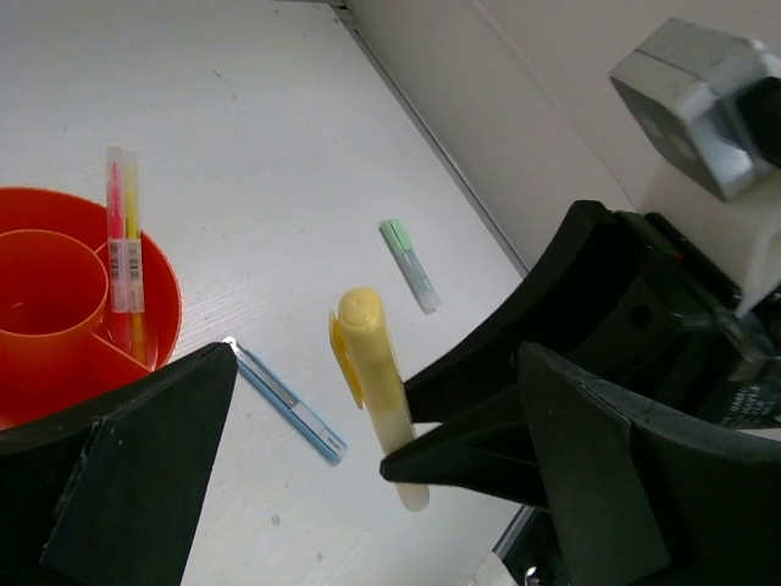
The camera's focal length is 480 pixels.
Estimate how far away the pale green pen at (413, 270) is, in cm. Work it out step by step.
True size ≈ 12.0 cm
Edges: (387, 220), (434, 310)
Apparent size = √((434 − 387)² + (310 − 220)²) = 102 px
Depth = focal length × true size / apparent size = 480 × 12.0 / 102 = 56.5 cm
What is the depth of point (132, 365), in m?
0.27
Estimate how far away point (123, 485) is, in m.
0.09
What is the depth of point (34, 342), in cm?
23.2
